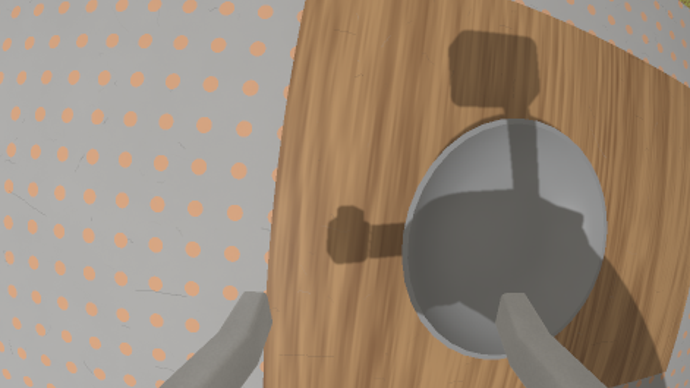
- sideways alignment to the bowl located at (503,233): Right: 7.4 centimetres.
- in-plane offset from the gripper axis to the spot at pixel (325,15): Left: 3.3 centimetres, up: 9.9 centimetres.
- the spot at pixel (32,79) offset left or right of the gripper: Left: 21.4 centimetres.
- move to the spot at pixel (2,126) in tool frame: Left: 24.0 centimetres, up: 6.6 centimetres, forward: 6.3 centimetres.
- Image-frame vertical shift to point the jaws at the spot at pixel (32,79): Up.
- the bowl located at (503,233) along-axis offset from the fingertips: 10.7 centimetres.
